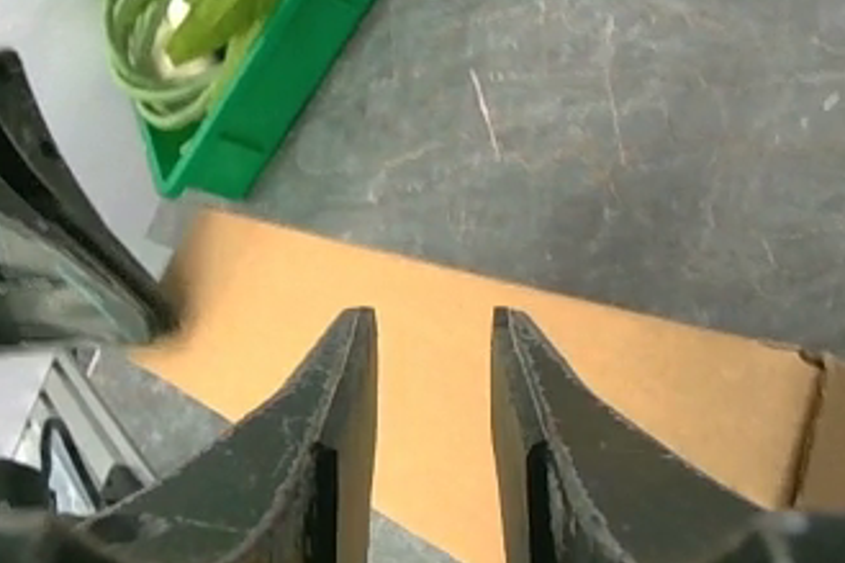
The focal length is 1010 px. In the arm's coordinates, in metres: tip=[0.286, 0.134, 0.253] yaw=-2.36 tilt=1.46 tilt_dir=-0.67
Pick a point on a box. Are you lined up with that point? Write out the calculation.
Box: at (656, 410)
Where the gripper would land if lowered vertically: (666, 413)
Gap right in the picture ≈ -0.001 m
Gap up in the picture ≈ 0.001 m
Picture right, in the arm's axes = (cos(yaw), sin(yaw)) = (cos(-2.36), sin(-2.36)) = (-0.710, -0.704)
Picture up, in the arm's axes = (-sin(yaw), cos(yaw)) = (0.704, -0.710)
Move = gap right · picture right + gap up · picture up = -0.001 · (-0.710, -0.704) + 0.001 · (0.704, -0.710) = (0.001, 0.000) m
Goal = tip + move = (0.286, 0.134) + (0.001, 0.000) = (0.287, 0.134) m
Length of the move = √(0.001² + 0.000²) = 0.001 m
Lined up (within 0.02 m)? 0.001 < 0.02, so yes
